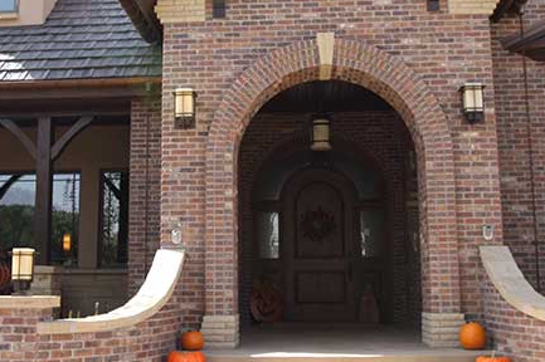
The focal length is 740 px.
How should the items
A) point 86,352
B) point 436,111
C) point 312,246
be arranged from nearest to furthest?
point 86,352
point 436,111
point 312,246

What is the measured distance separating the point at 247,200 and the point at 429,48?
13.9 feet

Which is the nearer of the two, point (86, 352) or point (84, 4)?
point (86, 352)

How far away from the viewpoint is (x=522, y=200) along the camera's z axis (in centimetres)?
945

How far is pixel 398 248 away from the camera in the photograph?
11.4m

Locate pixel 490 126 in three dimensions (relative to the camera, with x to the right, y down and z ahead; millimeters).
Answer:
(2447, -619, 8372)

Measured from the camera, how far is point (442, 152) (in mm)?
8310

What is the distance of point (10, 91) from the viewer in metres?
10.0

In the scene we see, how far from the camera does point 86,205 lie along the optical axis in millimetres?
12139

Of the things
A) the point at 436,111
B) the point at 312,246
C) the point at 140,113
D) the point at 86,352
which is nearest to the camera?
the point at 86,352

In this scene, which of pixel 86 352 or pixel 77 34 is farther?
pixel 77 34

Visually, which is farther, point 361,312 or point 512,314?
point 361,312

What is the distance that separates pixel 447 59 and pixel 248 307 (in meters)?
5.10

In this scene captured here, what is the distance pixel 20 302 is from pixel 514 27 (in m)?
7.09

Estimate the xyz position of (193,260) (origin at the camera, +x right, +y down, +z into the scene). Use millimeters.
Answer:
(-890, 893, 8279)

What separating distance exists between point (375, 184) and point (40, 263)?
5.28 m

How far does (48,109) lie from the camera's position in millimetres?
10318

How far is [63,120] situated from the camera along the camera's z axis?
36.1ft

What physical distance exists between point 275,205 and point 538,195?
4165 mm

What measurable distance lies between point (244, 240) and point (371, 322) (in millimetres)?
2308

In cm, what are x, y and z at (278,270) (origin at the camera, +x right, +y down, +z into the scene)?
(10, 144, 1194)

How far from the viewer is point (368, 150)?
11.6 meters

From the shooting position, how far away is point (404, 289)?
11215 mm
